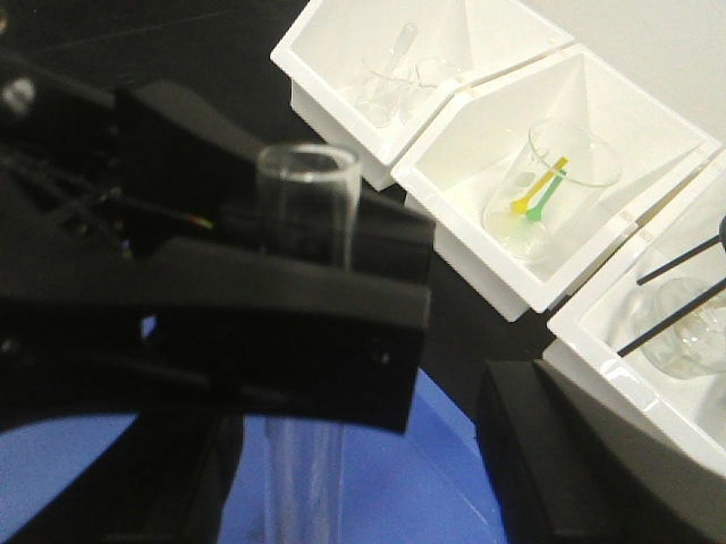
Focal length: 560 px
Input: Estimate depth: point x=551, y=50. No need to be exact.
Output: 50 cm
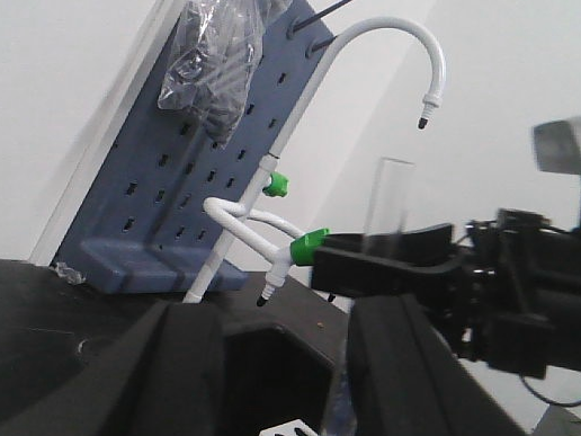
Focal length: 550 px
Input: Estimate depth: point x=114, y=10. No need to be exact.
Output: 66 cm
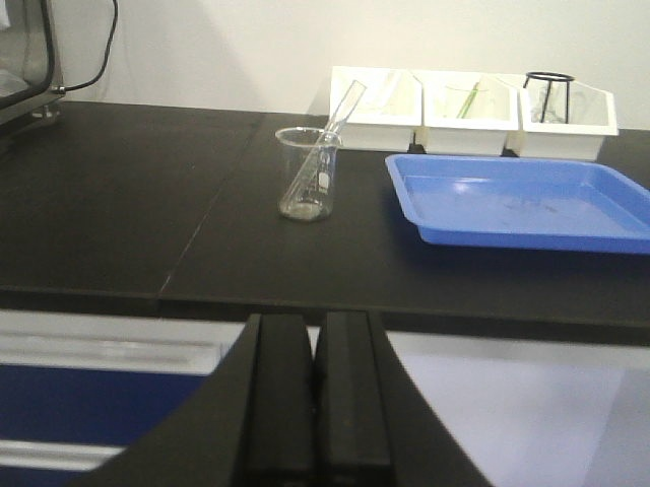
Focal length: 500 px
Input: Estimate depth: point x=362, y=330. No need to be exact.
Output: 11 cm
